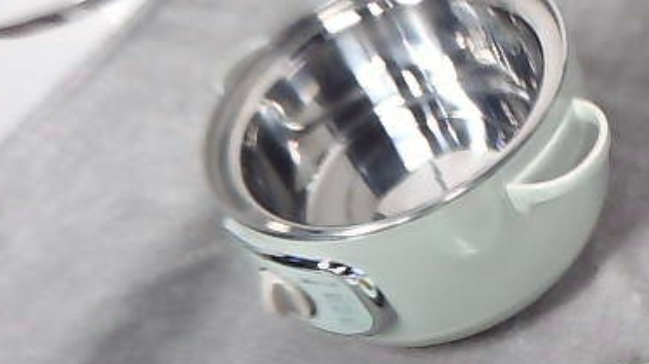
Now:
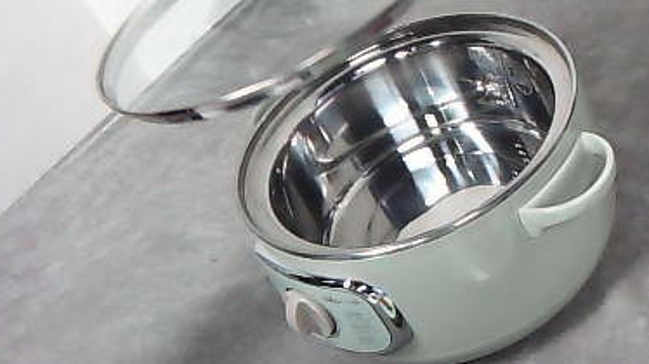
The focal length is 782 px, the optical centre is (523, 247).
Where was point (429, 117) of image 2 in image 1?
[408, 76]
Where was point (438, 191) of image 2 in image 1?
[420, 156]
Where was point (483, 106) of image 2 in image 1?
[466, 64]
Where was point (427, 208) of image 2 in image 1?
[410, 174]
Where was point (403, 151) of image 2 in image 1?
[381, 114]
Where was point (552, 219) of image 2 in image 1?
[543, 195]
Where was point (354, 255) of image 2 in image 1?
[333, 235]
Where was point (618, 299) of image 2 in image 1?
[612, 272]
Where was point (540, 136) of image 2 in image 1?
[528, 98]
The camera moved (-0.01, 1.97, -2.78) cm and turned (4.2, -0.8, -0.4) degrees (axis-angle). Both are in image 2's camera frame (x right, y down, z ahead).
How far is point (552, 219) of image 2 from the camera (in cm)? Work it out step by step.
In image 1: (543, 195)
Lens distortion: small
With the camera's turn undone = (543, 195) rotated by (-4.2, 0.8, 0.4) degrees = (554, 253)
Shift in y = 253 - 219 = 34 px
Pixels from centre = 253 - 247 = 6 px
Depth = (focal length · move down - pixels from centre · move ahead) / shift = (782 · 1.97 - 6 · (-2.78)) / 34 = (1540.54 - (-16.68)) / 34 = 1557.22 / 34 = 45.8 cm
